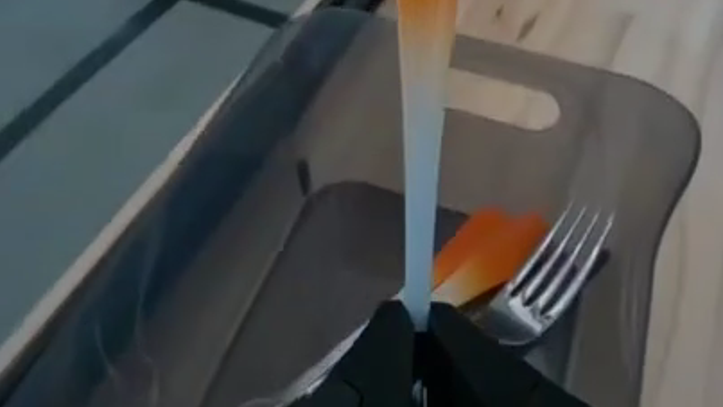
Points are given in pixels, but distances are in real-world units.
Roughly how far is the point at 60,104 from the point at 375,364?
1569 millimetres

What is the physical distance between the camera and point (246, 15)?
1660 mm

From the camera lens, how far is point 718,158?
271 mm

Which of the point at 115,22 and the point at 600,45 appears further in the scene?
the point at 115,22

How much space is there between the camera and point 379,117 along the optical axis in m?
0.277

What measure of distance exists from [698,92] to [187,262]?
0.265 metres

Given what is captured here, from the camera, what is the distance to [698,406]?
0.200 m

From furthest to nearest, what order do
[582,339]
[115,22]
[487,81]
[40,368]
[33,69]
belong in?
[115,22] > [33,69] > [487,81] > [582,339] > [40,368]

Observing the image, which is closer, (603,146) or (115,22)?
(603,146)

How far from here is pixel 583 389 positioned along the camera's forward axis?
0.204 meters

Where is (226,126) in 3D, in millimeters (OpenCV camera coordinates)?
(-59, -34, 258)

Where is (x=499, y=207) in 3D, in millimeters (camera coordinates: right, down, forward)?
(60, 2, 252)

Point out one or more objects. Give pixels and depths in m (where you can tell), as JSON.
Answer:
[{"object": "orange-handled fork", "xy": [535, 271], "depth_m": 0.220}, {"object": "handle", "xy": [413, 294]}]

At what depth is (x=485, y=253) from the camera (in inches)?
8.77

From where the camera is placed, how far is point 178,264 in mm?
225

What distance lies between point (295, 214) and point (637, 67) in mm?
202

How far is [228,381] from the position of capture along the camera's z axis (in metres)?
0.200

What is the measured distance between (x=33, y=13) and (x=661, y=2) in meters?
1.756
